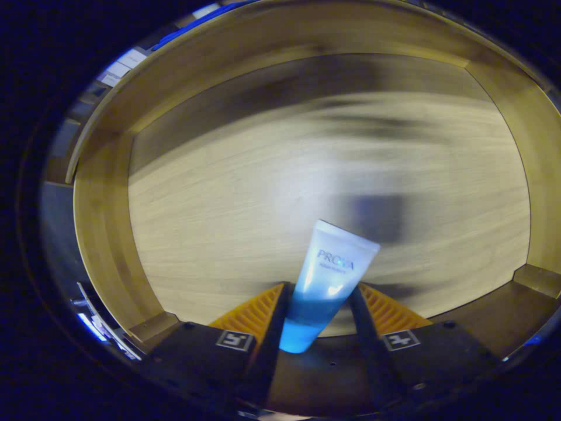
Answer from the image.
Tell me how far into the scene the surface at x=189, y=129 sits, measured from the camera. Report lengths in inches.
6.6
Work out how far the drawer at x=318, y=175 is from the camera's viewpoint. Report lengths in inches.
5.1
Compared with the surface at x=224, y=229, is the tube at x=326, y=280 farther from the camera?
No.
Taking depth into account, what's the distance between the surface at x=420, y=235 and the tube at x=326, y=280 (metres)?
0.079
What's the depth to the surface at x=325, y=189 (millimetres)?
128
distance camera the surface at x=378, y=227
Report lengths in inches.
4.6
